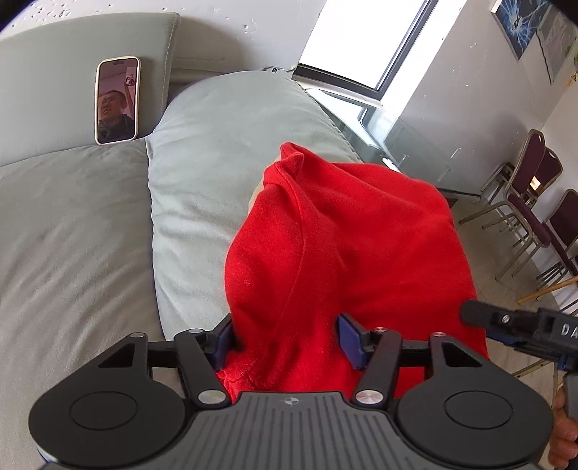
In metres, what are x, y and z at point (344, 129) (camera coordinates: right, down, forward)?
(0.135, -0.320, 0.634)

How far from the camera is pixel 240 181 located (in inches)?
11.49

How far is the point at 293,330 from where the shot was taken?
14.2cm

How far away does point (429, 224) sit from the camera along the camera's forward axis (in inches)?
9.24

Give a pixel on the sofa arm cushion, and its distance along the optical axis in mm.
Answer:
[216, 144], 332 mm

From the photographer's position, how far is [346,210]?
230mm

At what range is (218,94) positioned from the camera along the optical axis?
408 millimetres

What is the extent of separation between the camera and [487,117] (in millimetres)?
1130

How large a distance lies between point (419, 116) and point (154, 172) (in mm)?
1083

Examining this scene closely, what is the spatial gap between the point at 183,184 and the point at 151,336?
0.601 feet

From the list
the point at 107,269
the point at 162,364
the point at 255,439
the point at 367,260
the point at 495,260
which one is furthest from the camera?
the point at 495,260

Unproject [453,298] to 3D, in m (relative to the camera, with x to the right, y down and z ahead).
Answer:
(0.131, 0.036, 0.187)

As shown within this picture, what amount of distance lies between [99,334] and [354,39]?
1045mm

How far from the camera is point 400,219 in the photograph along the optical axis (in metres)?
0.236

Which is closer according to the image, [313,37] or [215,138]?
[215,138]

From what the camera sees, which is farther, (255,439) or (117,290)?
(117,290)

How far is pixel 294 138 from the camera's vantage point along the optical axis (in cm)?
34.8

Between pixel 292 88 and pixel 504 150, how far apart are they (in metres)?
2.113

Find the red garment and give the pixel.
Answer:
(346, 252)
